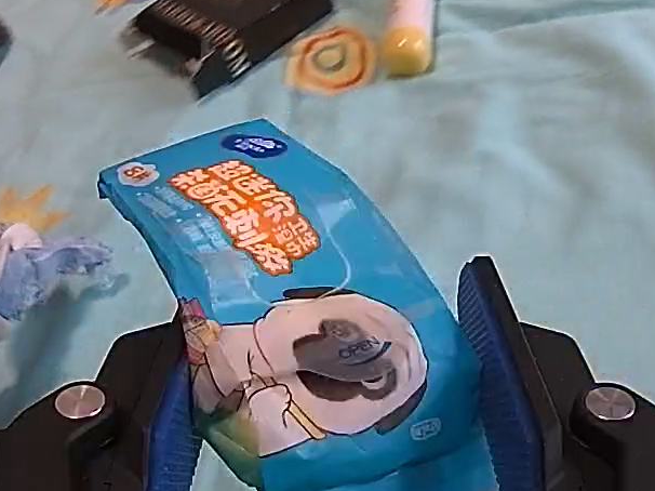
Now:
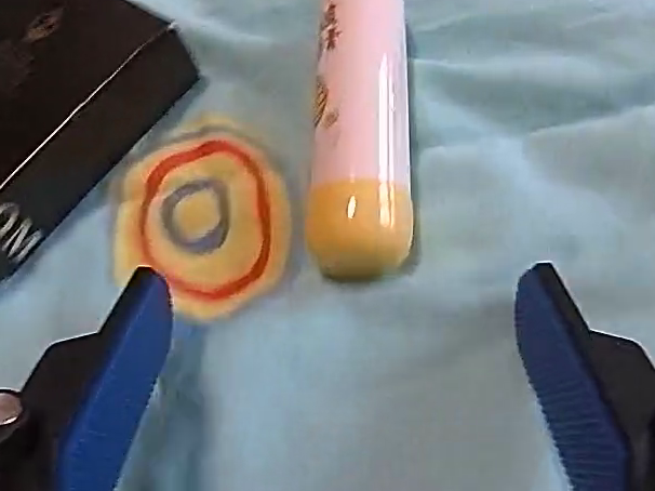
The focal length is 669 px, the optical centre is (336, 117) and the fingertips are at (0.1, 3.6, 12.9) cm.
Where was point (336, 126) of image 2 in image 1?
[398, 11]
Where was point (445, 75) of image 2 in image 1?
[455, 5]
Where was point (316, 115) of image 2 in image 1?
[390, 12]
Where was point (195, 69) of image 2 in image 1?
[331, 5]
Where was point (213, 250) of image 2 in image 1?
[337, 70]
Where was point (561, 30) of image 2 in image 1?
out of view
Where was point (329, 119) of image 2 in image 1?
[395, 10]
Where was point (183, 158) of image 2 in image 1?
[324, 38]
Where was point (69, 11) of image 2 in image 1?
out of view
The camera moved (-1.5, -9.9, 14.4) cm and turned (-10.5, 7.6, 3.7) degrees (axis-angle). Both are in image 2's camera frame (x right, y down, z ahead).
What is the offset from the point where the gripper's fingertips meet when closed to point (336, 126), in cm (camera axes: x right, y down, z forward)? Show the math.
Same point in image 1: (398, 11)
Lens distortion: small
With the camera's turn undone = (398, 11) rotated by (10.5, -7.6, -3.7) degrees = (298, -121)
Disparity in y = -121 - 126 = -247 px
Pixels from centre = -121 - 117 = -238 px
Depth = (focal length * move down - pixels from centre * move ahead) / disparity = (669 * (-9.9) - (-238) * 14.4) / (-247) = (-6623.1 - (-3427.2)) / (-247) = -3195.9 / (-247) = 12.9 cm
Right of the camera = (x - centre x) * depth / focal length = (336 - 336) * 12.9 / 669 = 0.0 cm
Down from the camera = (y - centre y) * depth / focal length = (126 - 117) * 12.9 / 669 = 0.2 cm
Offset = (right, down, depth) - fingertips = (0.0, 0.2, 12.9) - (0.1, 3.6, 12.9) = (-0.1, -3.4, 0.0) cm
Between the fingers? no
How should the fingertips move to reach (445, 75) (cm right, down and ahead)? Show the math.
Same point in image 1: (455, 5)
Lens distortion: small
With the camera's turn undone = (455, 5) rotated by (10.5, -7.6, -3.7) degrees = (357, -129)
Disparity in y = -129 - 75 = -204 px
Pixels from centre = -129 - 117 = -246 px
Depth = (focal length * move down - pixels from centre * move ahead) / disparity = (669 * (-9.9) - (-246) * 14.4) / (-204) = (-6623.1 - (-3542.4)) / (-204) = -3080.7 / (-204) = 15.1 cm
Right of the camera = (x - centre x) * depth / focal length = (445 - 336) * 15.1 / 669 = 2.5 cm
Down from the camera = (y - centre y) * depth / focal length = (75 - 117) * 15.1 / 669 = -0.9 cm
Offset = (right, down, depth) - fingertips = (2.5, -0.9, 15.1) - (0.1, 3.6, 12.9) = (2.4, -4.5, 2.2) cm
Between the fingers? no
